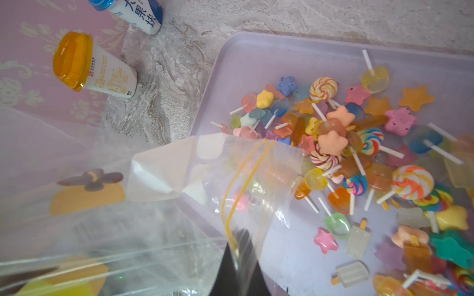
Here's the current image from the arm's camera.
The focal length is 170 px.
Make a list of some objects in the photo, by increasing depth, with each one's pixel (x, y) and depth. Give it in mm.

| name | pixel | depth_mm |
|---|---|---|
| swirl lollipop charm | [410, 182] | 134 |
| star-shaped charm | [408, 158] | 144 |
| star-shaped charm | [391, 255] | 149 |
| star-shaped charm | [414, 98] | 151 |
| swirl lollipop charm | [371, 138] | 153 |
| swirl lollipop charm | [358, 185] | 153 |
| star-shaped charm | [331, 143] | 154 |
| star-shaped charm | [341, 113] | 160 |
| popsicle charm | [358, 240] | 162 |
| star-shaped charm | [376, 106] | 162 |
| translucent lollipop charm | [376, 80] | 164 |
| star-shaped charm | [357, 95] | 170 |
| star-shaped charm | [325, 240] | 176 |
| swirl lollipop charm | [325, 88] | 176 |
| star-shaped charm | [307, 144] | 178 |
| star-shaped charm | [305, 106] | 190 |
| star-shaped charm | [285, 132] | 191 |
| star-shaped charm | [235, 122] | 234 |

